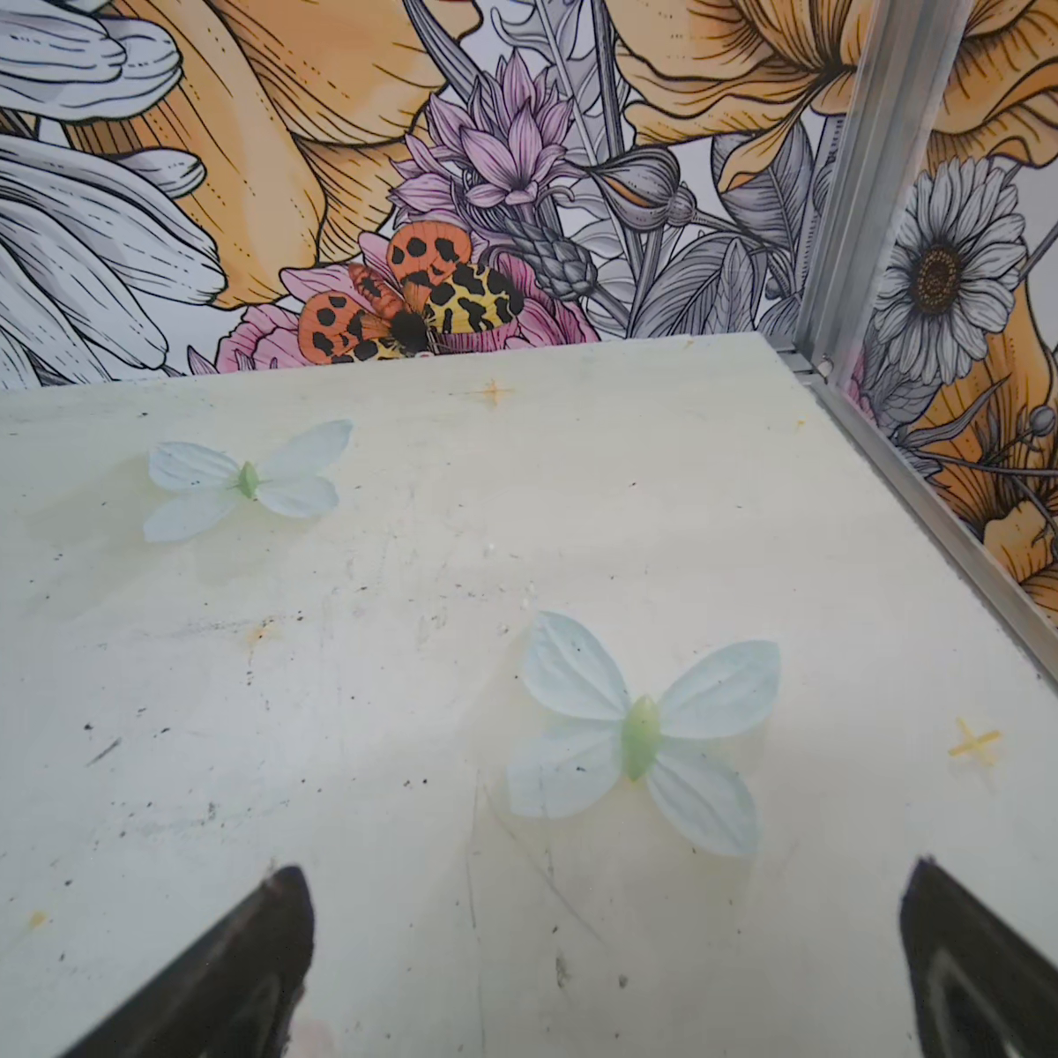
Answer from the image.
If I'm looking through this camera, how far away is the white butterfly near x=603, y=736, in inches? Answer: about 8.5 inches
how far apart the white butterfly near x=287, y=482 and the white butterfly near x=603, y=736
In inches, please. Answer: about 8.4 inches
